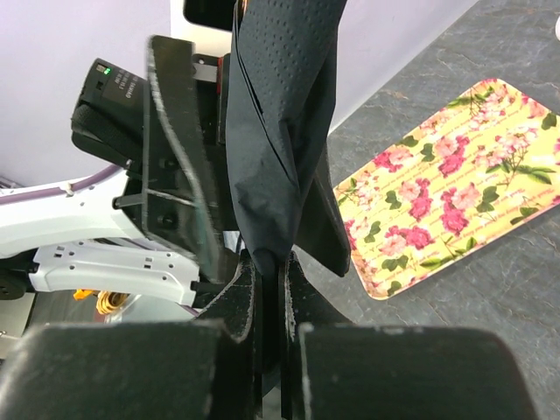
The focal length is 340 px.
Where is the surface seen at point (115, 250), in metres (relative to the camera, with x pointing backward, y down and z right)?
(-0.433, 0.051, -0.208)

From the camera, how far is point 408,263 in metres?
0.437

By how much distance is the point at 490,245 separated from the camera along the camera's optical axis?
0.387 metres

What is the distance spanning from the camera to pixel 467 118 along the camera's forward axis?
0.481 metres

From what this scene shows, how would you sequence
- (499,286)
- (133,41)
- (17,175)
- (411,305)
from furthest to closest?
1. (17,175)
2. (133,41)
3. (411,305)
4. (499,286)

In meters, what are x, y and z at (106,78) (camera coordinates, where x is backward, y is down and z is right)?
(-0.232, -0.091, -0.118)

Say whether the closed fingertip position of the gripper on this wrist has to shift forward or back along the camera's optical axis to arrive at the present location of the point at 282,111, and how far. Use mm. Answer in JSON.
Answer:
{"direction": "back", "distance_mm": 48}

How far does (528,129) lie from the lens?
0.417 m

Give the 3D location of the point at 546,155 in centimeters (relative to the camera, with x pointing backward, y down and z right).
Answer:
(-39.0, -6.4, 30.9)

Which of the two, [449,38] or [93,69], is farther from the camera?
[449,38]

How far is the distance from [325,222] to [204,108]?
102 millimetres

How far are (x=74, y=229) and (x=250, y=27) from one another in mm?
309

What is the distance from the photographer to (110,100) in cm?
23.0

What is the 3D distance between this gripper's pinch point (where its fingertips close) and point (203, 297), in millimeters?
332

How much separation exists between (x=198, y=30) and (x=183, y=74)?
48 millimetres

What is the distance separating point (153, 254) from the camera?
0.449 m

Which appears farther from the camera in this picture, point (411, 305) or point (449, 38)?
point (449, 38)

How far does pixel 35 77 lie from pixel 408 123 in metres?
0.596

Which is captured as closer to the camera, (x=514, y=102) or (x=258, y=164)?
(x=258, y=164)

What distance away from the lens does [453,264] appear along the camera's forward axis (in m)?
0.403

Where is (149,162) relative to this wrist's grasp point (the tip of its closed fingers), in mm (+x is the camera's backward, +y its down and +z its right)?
(-25, -45, -64)

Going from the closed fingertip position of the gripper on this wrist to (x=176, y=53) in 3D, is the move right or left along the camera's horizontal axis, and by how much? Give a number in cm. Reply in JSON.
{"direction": "left", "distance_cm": 4.8}

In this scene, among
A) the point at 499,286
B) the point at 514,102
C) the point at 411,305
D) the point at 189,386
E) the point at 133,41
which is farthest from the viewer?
the point at 133,41

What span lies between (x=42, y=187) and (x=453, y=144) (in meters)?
0.504

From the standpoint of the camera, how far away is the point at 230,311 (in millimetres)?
84

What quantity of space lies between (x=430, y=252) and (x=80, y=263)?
42.9cm

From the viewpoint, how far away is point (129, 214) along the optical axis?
311 mm
